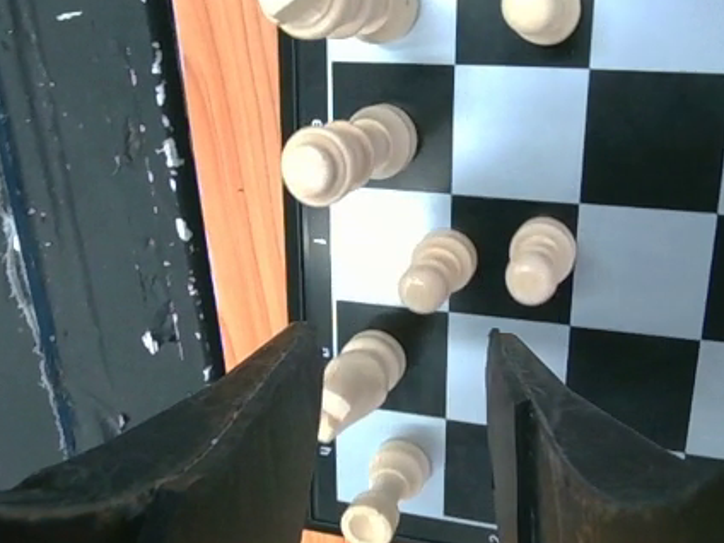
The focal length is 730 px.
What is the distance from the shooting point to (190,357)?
248mm

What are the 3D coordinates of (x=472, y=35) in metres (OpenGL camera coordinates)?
(0.026, 0.056, -0.169)

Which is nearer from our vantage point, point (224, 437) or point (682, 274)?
point (224, 437)

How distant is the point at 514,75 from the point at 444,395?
8.7 centimetres

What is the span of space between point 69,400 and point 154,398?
3.5cm

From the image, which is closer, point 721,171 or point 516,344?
point 516,344

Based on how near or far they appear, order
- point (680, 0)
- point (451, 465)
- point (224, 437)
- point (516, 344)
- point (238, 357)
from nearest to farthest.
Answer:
1. point (224, 437)
2. point (516, 344)
3. point (680, 0)
4. point (451, 465)
5. point (238, 357)

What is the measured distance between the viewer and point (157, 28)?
0.218 metres

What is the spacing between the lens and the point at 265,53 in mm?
207

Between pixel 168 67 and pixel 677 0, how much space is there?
144mm

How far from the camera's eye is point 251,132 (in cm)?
21.6

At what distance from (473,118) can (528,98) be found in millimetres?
14

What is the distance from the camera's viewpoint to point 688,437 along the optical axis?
0.591 feet

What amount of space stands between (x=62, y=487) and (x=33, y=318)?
208 mm

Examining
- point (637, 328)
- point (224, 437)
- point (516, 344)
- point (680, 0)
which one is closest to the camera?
point (224, 437)

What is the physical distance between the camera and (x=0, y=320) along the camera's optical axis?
0.267 meters

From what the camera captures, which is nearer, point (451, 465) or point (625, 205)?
point (625, 205)

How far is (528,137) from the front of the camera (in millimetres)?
172

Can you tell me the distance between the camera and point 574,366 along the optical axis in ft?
0.607

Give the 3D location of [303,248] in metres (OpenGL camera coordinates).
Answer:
(-0.015, 0.006, -0.202)

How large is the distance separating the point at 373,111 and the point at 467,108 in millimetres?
23

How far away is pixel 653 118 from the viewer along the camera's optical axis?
16.1cm

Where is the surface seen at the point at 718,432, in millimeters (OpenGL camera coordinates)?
(90, -41, -177)
